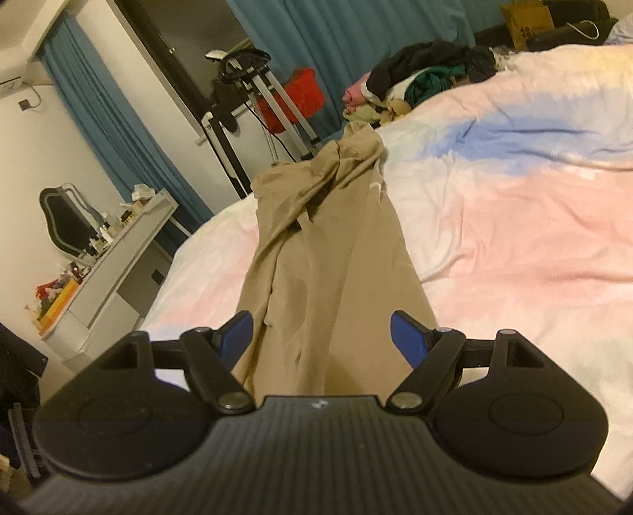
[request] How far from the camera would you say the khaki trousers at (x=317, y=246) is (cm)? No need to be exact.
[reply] 39 centimetres
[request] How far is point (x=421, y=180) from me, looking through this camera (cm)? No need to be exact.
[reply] 42 centimetres
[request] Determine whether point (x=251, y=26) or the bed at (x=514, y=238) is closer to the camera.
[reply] the bed at (x=514, y=238)
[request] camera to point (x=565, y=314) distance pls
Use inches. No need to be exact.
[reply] 7 inches
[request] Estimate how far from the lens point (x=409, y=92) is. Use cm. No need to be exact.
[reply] 106 centimetres
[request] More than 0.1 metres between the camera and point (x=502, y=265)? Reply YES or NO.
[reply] YES
